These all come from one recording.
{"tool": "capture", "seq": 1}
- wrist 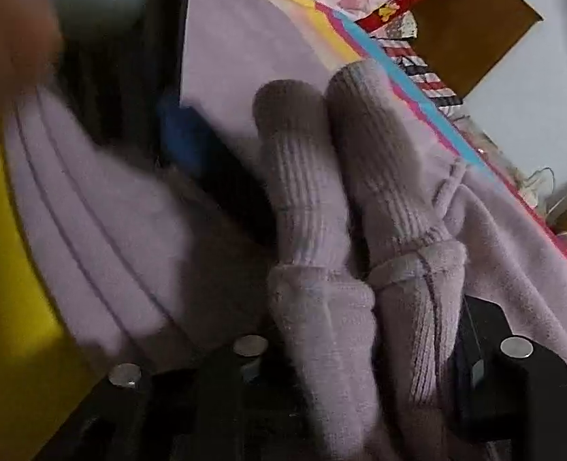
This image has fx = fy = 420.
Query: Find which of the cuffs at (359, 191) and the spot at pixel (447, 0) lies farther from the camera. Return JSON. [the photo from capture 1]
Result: {"value": "spot at pixel (447, 0)"}
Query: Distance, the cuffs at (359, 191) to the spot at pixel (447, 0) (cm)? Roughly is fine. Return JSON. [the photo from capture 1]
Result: {"value_cm": 163}
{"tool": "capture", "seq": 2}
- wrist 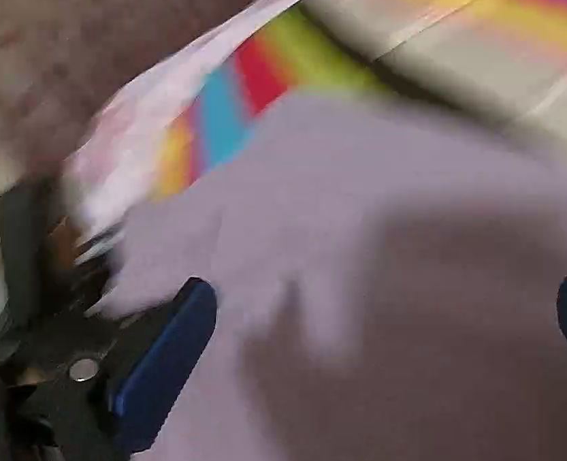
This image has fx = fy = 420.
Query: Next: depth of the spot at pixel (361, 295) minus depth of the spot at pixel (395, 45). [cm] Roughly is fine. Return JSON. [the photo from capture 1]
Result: {"value_cm": -126}
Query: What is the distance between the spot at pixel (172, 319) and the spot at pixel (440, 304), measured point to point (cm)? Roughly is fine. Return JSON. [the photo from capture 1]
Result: {"value_cm": 8}
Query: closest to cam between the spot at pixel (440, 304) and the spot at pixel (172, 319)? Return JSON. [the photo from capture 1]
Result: {"value": "spot at pixel (440, 304)"}
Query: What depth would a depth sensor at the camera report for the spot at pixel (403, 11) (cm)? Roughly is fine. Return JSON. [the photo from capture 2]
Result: {"value_cm": 39}
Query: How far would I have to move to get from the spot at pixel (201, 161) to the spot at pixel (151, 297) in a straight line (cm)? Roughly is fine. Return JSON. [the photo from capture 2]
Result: {"value_cm": 22}
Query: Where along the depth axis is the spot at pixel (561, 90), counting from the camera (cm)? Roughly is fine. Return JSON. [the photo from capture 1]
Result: {"value_cm": 125}
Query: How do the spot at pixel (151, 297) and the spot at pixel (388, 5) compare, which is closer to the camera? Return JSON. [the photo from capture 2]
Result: {"value": "spot at pixel (151, 297)"}
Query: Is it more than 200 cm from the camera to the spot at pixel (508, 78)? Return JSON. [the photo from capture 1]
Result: {"value": false}
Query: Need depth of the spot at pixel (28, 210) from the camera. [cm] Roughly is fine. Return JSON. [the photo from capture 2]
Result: {"value_cm": 25}
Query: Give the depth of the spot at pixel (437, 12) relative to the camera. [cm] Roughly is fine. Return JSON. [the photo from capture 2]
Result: {"value_cm": 36}
